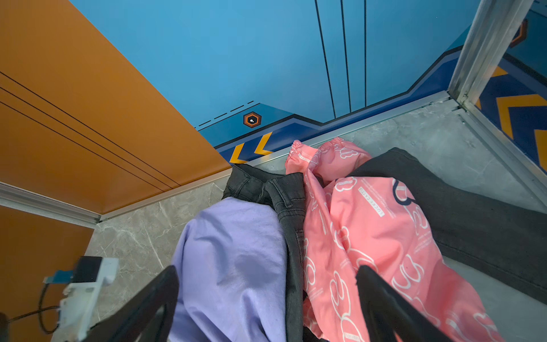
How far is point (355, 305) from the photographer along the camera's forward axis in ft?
0.62

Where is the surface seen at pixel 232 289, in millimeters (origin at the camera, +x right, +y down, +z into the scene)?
(-50, 163, 271)

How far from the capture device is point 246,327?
0.24 metres

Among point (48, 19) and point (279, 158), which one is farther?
point (279, 158)

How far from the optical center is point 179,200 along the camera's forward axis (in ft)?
1.94

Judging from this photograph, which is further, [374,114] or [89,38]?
[374,114]

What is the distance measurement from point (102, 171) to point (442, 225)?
2.587 ft

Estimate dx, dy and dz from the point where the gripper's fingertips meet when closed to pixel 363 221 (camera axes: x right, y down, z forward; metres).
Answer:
(0.111, 0.008, 0.126)

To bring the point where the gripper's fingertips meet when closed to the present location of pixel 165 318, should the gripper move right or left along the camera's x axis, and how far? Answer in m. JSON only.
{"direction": "left", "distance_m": 0.043}

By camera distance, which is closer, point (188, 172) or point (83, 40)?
point (83, 40)

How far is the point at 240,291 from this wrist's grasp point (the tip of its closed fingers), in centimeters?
20.5

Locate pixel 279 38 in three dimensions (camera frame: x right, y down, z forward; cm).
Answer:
(2.1, -20.6, 33.0)

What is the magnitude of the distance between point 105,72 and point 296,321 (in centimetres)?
48.6

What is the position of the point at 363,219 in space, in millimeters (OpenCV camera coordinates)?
(110, 58, 220)

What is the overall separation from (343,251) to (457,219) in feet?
0.63

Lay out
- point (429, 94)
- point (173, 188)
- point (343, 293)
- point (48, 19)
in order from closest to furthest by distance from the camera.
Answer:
point (343, 293), point (48, 19), point (429, 94), point (173, 188)

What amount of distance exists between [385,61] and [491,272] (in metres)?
0.36

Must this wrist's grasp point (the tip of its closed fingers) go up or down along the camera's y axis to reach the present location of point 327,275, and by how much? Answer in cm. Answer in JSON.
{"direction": "down", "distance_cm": 7.8}

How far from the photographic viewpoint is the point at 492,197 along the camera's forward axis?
0.999ft

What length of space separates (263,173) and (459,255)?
374mm

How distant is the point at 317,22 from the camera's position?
31.7cm

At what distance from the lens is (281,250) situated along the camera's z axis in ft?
1.01

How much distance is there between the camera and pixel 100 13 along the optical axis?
281mm

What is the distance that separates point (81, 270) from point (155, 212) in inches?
15.05

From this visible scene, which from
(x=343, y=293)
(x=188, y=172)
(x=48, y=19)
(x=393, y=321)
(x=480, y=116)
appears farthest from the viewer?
(x=188, y=172)

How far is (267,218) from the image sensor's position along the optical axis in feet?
1.17

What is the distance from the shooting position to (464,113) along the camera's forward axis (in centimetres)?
39.1
